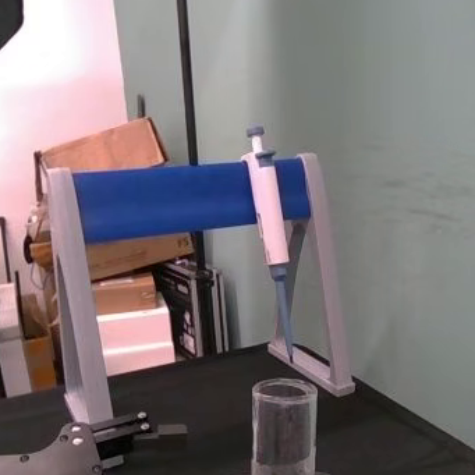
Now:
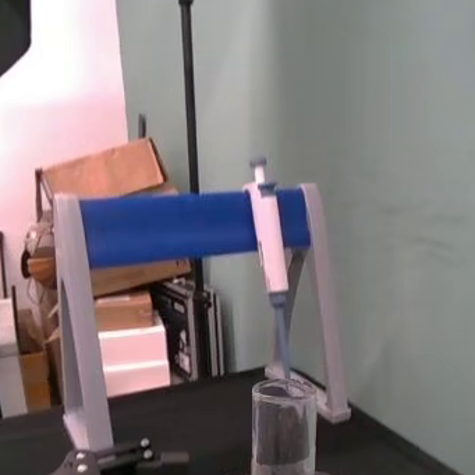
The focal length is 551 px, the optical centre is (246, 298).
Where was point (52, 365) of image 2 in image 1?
[57, 349]
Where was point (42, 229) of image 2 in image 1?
[42, 212]
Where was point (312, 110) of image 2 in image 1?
[312, 83]
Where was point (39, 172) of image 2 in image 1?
[38, 154]
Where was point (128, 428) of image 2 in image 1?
[129, 404]
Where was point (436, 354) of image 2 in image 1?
[441, 328]
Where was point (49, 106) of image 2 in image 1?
[47, 88]
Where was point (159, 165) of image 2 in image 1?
[159, 144]
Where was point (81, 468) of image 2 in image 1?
[76, 441]
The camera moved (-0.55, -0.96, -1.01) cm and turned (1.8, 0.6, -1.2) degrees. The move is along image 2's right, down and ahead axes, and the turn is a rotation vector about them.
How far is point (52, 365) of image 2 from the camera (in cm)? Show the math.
Match in image 1: (57, 349)
Lens distortion: small
Without the rotation = (57, 349) rotated by (-1.8, -0.6, 1.2) degrees = (49, 363)
Disparity in x = 49 - 52 = -3 px, too small to triangulate
Depth by eye ≈ 206.6 cm
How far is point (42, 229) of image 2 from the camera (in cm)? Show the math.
Match in image 1: (42, 212)
Lens distortion: small
Without the rotation = (42, 212) rotated by (-1.8, -0.6, 1.2) degrees = (38, 225)
Disparity in x = 38 - 42 = -4 px, too small to triangulate
Depth by eye ≈ 191.9 cm
